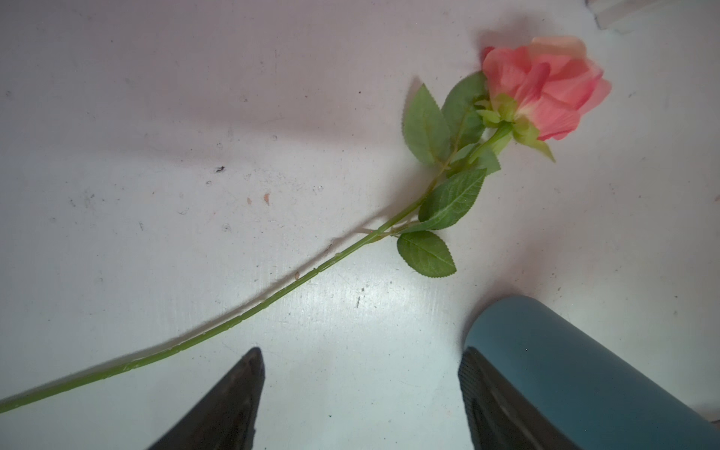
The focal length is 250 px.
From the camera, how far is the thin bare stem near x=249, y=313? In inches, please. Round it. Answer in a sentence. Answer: It's 8 in away.
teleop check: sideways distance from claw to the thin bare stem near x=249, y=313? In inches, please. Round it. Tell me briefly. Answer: Looks like 3 in to the left.
